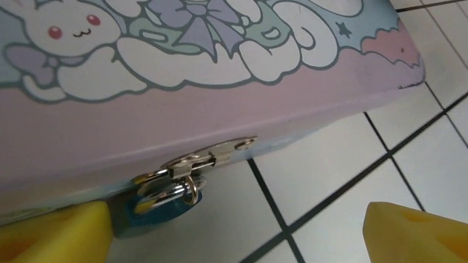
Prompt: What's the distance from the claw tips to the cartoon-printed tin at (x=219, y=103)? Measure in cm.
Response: 5.0 centimeters from the fingertips.

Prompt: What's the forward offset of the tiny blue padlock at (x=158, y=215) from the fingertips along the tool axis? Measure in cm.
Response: 0.9 centimeters ahead.

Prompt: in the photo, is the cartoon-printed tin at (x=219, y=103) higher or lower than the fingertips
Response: In the photo, the cartoon-printed tin at (x=219, y=103) appears higher than the fingertips.

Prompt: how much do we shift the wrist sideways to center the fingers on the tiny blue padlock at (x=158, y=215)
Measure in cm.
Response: For the tiny blue padlock at (x=158, y=215): 2.7 centimeters left.

